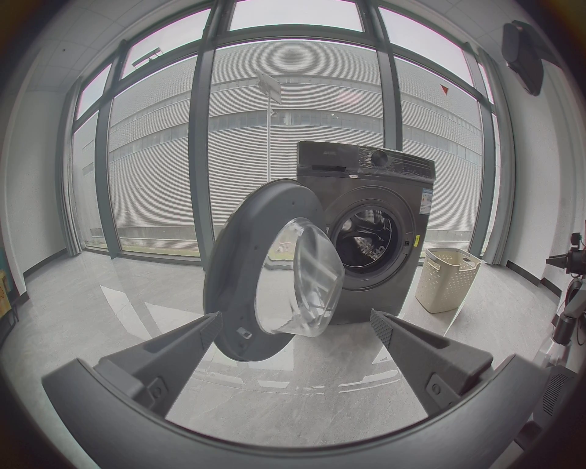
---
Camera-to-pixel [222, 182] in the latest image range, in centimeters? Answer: 115.4 centimetres
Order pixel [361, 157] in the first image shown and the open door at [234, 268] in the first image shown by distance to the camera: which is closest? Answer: The open door at [234, 268] in the first image shown
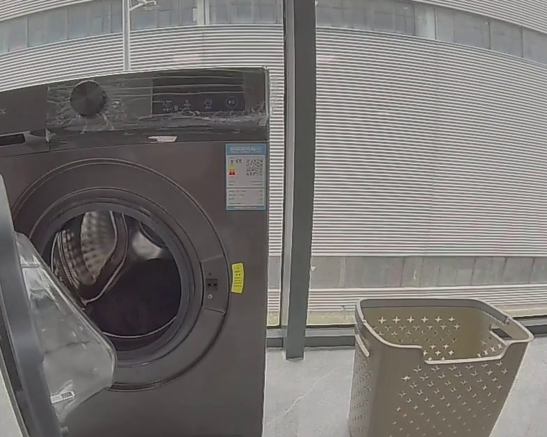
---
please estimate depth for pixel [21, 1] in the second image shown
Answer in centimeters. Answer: 104.6 centimetres
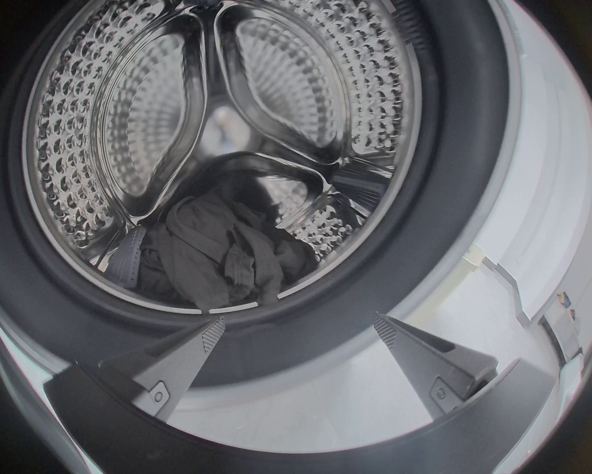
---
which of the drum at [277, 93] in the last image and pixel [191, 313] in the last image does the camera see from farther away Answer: The drum at [277, 93] in the last image
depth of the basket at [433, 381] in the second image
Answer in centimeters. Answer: 66.2 centimetres
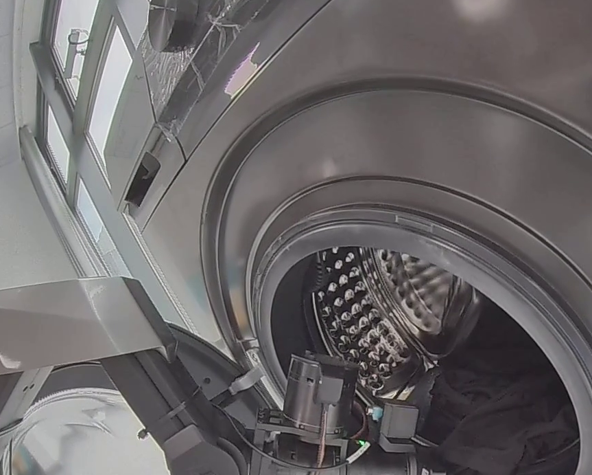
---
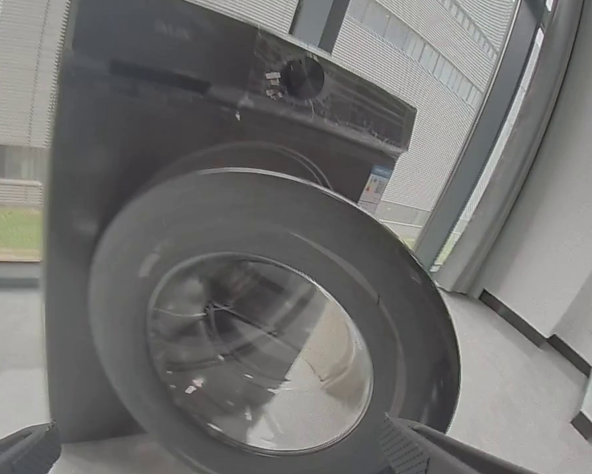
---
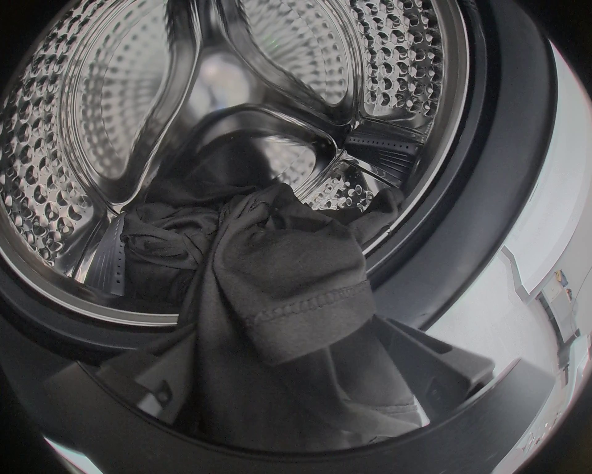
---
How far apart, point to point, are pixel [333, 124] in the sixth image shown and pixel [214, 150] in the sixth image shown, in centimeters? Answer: 22.0 centimetres
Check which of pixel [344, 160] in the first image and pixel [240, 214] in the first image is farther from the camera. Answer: Pixel [344, 160] in the first image
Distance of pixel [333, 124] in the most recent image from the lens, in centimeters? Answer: 26.2 centimetres
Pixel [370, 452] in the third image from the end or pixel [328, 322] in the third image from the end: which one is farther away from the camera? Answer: Pixel [328, 322] in the third image from the end
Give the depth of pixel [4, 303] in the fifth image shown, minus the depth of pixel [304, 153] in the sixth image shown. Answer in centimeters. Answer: 50.5 centimetres
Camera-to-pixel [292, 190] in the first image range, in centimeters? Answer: 30.8 centimetres
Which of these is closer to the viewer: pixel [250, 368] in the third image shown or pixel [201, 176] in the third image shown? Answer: Pixel [250, 368] in the third image shown
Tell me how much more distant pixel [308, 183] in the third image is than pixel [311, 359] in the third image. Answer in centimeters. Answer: 23.7 centimetres
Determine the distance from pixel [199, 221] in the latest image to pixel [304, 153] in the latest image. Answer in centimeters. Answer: 21.9 centimetres
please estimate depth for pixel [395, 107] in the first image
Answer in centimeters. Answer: 81.4 centimetres
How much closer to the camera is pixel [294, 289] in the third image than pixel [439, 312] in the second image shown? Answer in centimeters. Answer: 73.2 centimetres
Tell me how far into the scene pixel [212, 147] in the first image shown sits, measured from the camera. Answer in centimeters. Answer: 106.7 centimetres
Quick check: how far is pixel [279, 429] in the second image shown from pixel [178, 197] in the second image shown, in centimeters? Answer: 66.6 centimetres
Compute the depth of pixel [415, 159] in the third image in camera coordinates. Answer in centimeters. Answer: 10.9 centimetres
